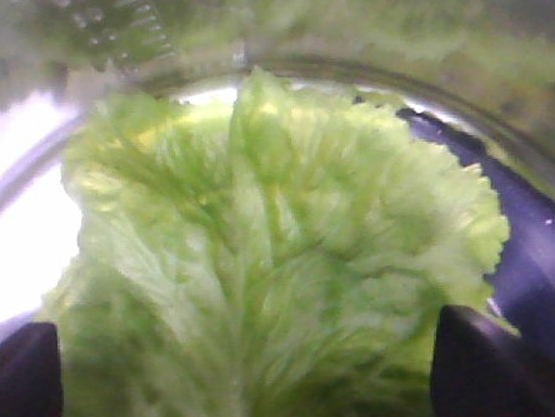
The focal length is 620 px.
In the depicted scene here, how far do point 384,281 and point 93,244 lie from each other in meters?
0.075

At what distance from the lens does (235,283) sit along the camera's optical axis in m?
0.153

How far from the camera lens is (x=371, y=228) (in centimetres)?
15.9

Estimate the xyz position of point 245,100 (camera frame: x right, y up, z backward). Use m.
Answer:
(-0.009, 0.030, -0.174)

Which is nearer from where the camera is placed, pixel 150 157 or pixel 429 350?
pixel 429 350

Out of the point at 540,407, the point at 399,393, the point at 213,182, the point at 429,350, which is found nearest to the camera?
the point at 540,407

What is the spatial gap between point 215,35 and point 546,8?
0.255ft

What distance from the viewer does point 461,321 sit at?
112 millimetres

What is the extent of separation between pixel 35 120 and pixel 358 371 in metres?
0.103

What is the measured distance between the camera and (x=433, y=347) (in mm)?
113

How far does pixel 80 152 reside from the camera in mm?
166

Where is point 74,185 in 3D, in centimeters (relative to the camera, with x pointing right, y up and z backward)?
(-5.4, 0.6, -16.2)

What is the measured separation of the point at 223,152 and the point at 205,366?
58 millimetres

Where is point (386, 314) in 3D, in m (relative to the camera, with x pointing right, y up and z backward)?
(0.025, -0.025, -0.146)

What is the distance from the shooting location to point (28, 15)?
0.450 feet

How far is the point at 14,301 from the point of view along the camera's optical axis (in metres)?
0.172

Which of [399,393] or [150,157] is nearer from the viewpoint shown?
[399,393]

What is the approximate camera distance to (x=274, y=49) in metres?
0.169

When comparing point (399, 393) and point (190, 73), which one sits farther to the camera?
point (190, 73)

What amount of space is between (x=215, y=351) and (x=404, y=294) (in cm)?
4.6

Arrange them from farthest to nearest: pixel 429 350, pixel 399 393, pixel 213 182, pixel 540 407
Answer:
pixel 213 182 > pixel 399 393 > pixel 429 350 > pixel 540 407

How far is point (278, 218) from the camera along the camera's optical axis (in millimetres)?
161

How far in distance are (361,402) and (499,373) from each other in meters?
0.058
